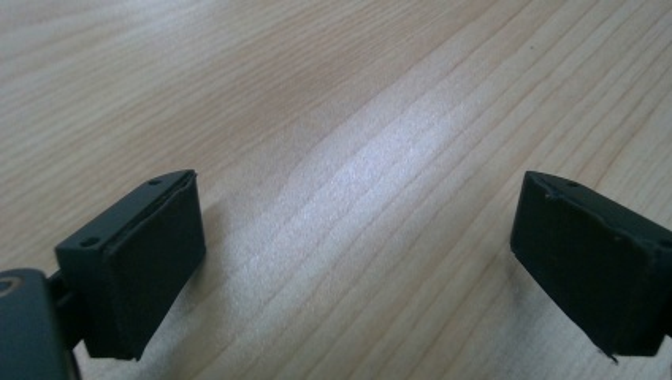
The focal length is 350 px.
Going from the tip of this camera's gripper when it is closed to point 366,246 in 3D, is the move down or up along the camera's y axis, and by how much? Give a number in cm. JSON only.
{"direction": "down", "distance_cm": 2.1}

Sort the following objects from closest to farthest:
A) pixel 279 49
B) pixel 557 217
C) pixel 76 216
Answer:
pixel 557 217 → pixel 76 216 → pixel 279 49

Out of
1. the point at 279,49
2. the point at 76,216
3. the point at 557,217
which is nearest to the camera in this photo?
the point at 557,217

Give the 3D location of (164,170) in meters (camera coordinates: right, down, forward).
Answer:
(-0.054, -0.006, 0.107)

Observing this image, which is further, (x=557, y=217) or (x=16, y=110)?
(x=16, y=110)

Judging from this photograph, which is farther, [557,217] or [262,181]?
[262,181]

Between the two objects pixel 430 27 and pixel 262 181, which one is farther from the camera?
pixel 430 27

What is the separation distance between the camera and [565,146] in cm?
12.0

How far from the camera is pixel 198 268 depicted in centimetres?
9.6

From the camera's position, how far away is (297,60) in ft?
0.416

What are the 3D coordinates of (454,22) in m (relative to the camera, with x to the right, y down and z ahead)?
(0.048, -0.069, 0.140)

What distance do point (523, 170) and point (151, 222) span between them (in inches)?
4.37

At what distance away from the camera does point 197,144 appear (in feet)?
0.364

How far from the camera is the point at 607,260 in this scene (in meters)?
0.064

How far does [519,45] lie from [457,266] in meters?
0.097

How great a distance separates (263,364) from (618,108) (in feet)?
0.497

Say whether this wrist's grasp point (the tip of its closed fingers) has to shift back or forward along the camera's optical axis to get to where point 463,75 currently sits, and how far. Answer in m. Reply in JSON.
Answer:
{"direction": "forward", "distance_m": 0.022}

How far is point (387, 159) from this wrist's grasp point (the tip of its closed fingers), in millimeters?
15

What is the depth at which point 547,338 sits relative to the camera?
0.095 m

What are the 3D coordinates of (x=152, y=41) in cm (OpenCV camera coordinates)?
(-6.8, -5.5, 12.6)

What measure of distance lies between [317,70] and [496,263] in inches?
3.49

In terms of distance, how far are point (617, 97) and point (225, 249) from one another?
15.2 centimetres

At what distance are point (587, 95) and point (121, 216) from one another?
0.156 metres

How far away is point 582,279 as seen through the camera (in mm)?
71

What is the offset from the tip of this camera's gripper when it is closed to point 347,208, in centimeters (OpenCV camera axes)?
(-0.1, 1.0, -0.2)

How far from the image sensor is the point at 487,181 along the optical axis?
0.113 meters

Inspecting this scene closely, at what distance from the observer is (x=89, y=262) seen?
0.184 feet
